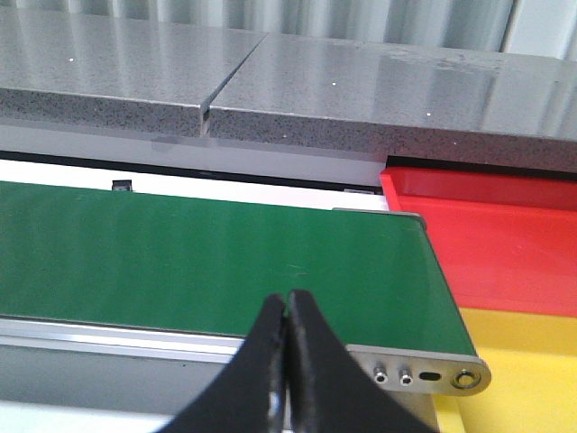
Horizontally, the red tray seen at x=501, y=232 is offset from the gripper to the right.
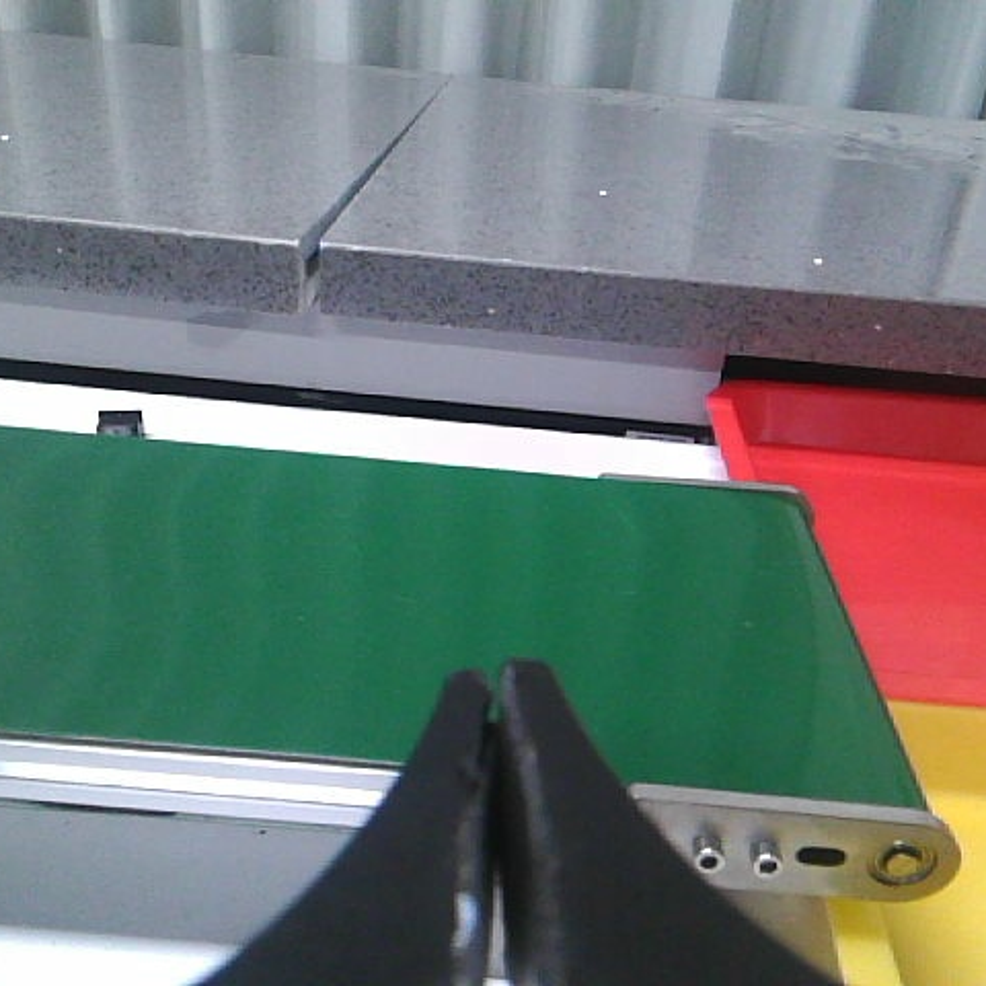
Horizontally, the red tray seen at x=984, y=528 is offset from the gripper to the right.
